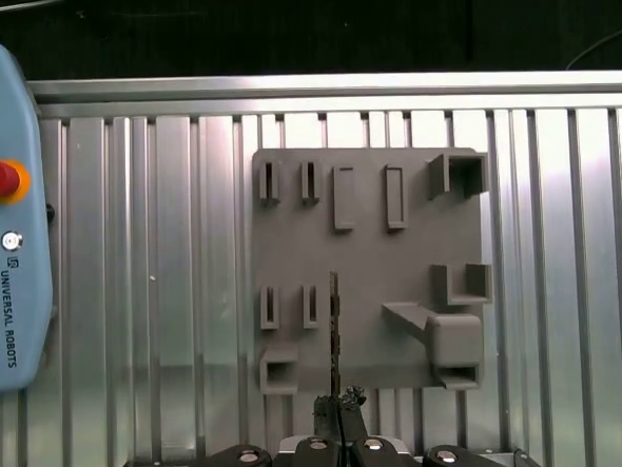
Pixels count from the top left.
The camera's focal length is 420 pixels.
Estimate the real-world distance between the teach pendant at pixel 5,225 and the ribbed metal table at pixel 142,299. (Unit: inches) I get 4.9 in.
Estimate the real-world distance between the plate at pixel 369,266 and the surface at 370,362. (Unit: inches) I get 3.4 in.
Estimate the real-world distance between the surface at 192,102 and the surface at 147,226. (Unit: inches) I get 4.8 in.
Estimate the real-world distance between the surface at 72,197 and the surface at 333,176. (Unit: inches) I get 9.4 in.
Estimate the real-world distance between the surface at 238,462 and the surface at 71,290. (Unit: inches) I get 13.3 in.
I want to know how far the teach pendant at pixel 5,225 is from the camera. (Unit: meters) Estimated at 0.339 m.
